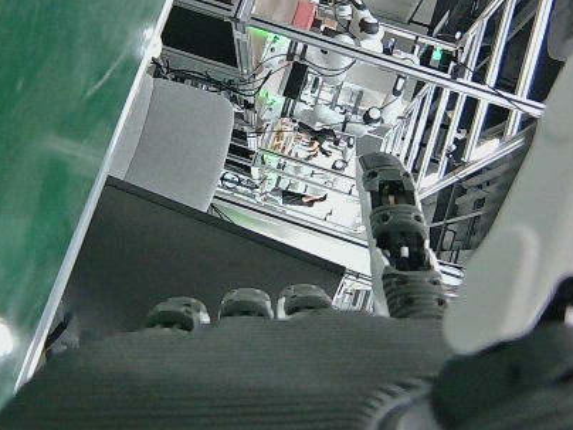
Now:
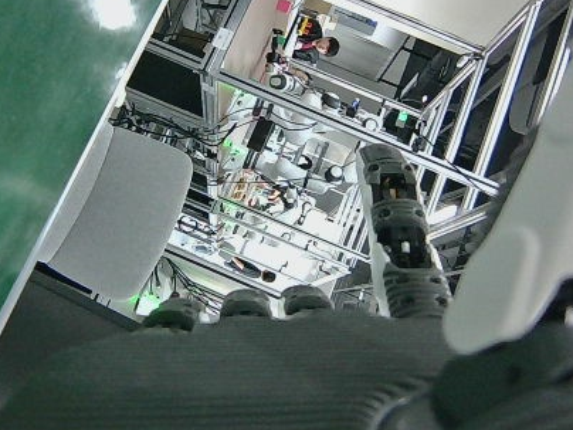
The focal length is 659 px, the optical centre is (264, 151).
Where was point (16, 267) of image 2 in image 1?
[119, 102]
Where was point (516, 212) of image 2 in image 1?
on the gripper
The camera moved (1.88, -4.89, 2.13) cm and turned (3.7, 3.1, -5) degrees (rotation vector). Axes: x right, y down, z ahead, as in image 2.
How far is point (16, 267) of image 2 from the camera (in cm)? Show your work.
Match in image 1: (119, 102)
Lens distortion: small
Corrected for the turn = (119, 102) rotated by (-3.7, -3.1, 5) degrees = (85, 130)
Parallax in y = 130 - 267 = -137 px
Pixels from centre = 130 - 151 = -21 px
Depth = (focal length × move down - pixels from centre × move ahead) / parallax = (659 × (-4.89) - (-21) × 2.13) / (-137) = (-3222.51 - (-44.73)) / (-137) = -3177.78 / (-137) = 23.2 cm
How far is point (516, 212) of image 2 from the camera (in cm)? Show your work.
Match in image 1: it moves with the camera, so can't triangulate
Depth ≈ 7.9 cm
